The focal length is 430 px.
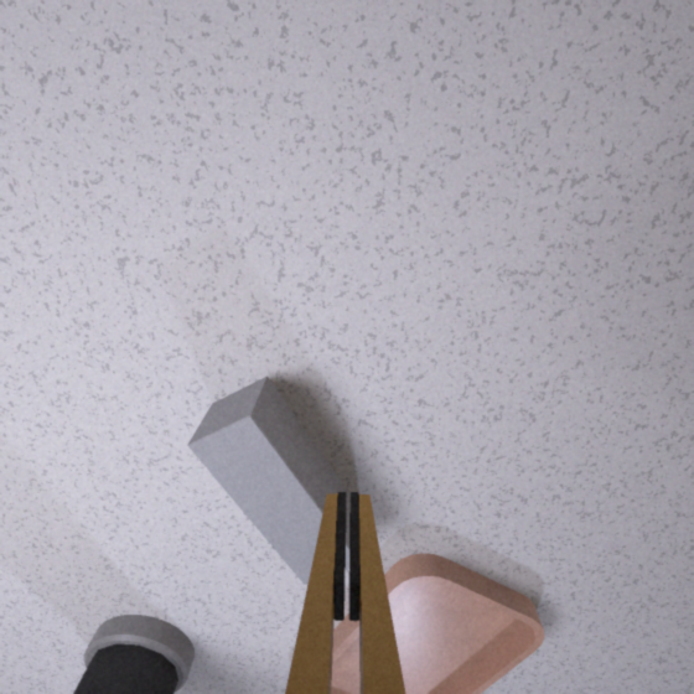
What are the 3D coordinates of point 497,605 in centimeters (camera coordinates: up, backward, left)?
(-19.4, -32.3, -11.3)

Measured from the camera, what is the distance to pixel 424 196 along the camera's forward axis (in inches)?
8.88

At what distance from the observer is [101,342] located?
26.6cm

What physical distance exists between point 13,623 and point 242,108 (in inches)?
18.47

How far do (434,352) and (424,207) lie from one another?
8.5 cm

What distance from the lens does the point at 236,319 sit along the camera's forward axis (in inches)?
10.12

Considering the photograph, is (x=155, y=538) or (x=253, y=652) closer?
(x=155, y=538)

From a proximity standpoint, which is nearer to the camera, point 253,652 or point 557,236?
point 557,236

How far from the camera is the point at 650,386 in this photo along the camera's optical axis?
0.874ft

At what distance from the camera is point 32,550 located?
34.3 centimetres

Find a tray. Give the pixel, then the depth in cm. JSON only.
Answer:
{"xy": [445, 630], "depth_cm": 36.2}

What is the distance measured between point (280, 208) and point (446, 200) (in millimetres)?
88

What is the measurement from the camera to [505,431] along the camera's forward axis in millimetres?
283

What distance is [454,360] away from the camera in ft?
0.86

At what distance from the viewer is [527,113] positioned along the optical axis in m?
0.21

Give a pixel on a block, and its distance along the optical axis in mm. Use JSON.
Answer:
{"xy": [269, 470], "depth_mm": 245}

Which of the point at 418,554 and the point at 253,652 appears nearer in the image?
the point at 418,554

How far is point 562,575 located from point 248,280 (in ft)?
1.06

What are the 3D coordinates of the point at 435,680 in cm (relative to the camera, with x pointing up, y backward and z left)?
(-30.3, -39.2, -8.0)
